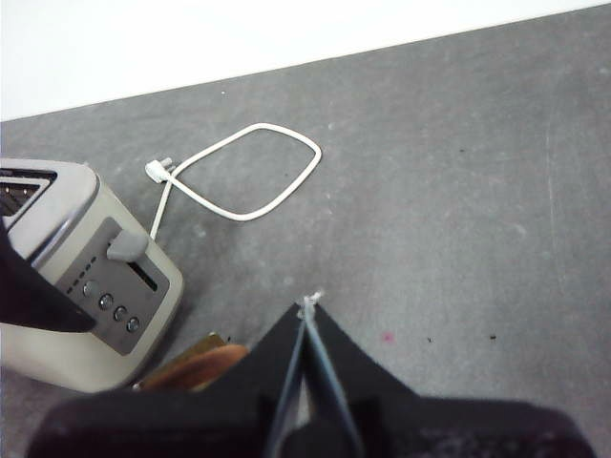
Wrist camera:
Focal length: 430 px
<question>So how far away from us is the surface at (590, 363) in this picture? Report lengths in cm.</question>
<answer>33.6 cm or so.</answer>
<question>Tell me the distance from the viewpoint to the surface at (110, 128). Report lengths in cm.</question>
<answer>The depth is 78.2 cm.</answer>
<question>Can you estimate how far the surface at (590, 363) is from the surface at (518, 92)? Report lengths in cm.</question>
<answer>approx 36.7 cm</answer>
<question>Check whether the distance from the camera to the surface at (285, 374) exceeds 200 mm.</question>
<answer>no</answer>
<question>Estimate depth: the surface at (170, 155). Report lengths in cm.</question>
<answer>Estimated at 67.9 cm.</answer>
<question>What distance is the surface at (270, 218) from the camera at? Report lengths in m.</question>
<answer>Approximately 0.530 m.</answer>
